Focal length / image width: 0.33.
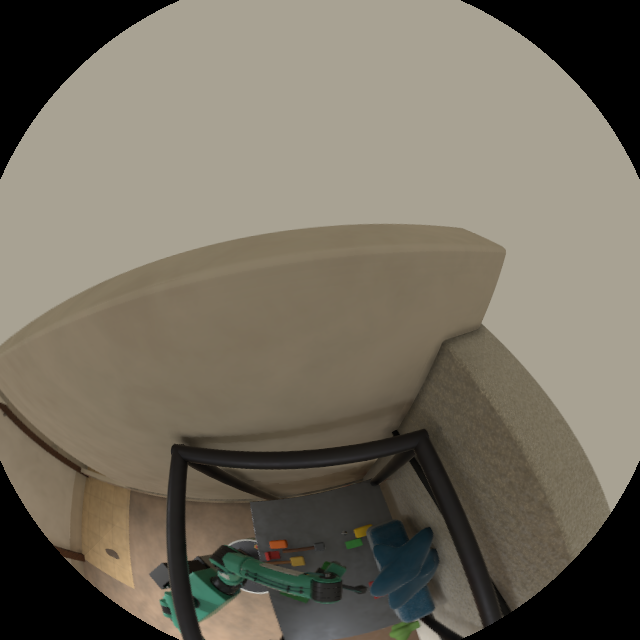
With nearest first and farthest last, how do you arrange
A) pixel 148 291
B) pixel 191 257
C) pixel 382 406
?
pixel 148 291
pixel 191 257
pixel 382 406

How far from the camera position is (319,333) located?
0.360 metres

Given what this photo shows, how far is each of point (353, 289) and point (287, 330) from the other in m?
0.125

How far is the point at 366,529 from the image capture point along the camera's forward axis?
678 mm

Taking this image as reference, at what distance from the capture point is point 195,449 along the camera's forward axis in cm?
44.8

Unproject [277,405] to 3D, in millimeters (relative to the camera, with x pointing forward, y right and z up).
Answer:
(464, -101, -202)

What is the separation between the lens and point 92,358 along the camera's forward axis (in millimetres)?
261

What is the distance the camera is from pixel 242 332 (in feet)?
1.058

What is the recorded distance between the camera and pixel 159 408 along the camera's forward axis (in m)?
0.391

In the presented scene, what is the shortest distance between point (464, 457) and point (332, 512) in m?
0.858

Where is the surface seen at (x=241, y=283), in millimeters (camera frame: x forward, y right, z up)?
(275, -109, 51)

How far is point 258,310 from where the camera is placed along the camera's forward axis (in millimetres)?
306

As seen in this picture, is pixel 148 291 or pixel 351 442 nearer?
pixel 148 291

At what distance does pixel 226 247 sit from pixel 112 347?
30.9 centimetres

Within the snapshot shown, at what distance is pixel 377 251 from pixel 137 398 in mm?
616

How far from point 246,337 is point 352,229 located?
28.0 centimetres

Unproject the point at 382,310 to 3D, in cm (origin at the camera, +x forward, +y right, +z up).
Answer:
(36.3, 11.1, 1.7)

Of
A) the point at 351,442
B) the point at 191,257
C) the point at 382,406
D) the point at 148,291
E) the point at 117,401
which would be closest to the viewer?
the point at 148,291

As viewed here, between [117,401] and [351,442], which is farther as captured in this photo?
[351,442]

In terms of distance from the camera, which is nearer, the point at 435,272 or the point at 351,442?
the point at 435,272

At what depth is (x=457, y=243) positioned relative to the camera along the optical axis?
12.95 inches

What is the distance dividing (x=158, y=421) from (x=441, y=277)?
785 millimetres

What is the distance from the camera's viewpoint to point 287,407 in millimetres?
477
